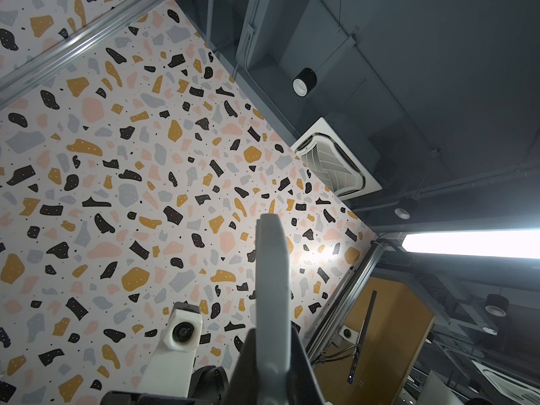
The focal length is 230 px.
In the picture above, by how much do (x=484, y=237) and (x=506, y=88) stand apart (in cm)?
208.8

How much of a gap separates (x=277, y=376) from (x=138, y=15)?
0.905 meters

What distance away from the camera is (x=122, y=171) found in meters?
0.635

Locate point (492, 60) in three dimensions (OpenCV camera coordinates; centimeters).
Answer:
(169.1, -100.9, 178.9)

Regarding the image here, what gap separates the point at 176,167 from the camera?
2.272ft

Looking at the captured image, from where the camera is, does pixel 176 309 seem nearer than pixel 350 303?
Yes

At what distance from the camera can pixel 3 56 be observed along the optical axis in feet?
1.672

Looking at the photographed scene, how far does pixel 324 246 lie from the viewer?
818 millimetres

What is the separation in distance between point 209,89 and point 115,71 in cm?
25.7

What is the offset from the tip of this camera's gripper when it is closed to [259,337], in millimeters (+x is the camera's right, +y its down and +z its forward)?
(-2, -17, -25)

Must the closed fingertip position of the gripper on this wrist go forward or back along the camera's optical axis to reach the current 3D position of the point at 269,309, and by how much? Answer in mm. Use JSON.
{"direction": "back", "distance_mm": 26}

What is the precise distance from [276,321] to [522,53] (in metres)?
2.599

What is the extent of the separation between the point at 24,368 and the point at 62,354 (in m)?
0.070

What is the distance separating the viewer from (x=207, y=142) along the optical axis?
740mm

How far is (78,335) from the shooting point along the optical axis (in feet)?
1.774

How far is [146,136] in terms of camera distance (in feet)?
2.202

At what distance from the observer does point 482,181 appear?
5.929 feet

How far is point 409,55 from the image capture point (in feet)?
6.973

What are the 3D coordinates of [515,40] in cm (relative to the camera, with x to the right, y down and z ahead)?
(170.9, -105.5, 164.9)

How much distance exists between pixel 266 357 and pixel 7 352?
778 millimetres

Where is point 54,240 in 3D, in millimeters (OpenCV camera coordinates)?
(-535, 88, 557)

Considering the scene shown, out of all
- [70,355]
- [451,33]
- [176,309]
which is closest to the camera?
[176,309]

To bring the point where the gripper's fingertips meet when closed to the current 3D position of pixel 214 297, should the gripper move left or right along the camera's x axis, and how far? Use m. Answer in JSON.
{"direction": "left", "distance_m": 0.166}

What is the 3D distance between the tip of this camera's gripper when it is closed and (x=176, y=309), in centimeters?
18.3

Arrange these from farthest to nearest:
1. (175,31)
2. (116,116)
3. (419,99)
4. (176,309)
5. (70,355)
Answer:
(419,99) → (175,31) → (116,116) → (70,355) → (176,309)

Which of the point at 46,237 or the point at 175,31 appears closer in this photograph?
the point at 46,237

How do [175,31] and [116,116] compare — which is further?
[175,31]
